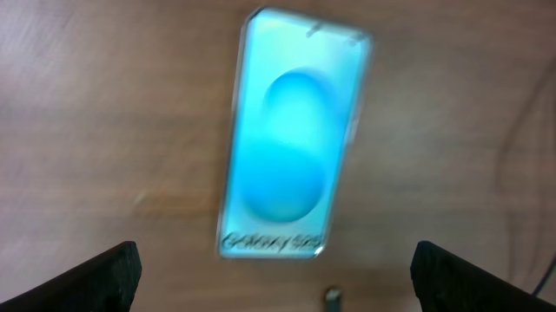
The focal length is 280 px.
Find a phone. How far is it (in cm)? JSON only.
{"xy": [304, 52], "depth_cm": 15.3}
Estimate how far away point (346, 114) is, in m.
0.17
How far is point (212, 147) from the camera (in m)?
0.17
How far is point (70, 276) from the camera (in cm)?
6.6
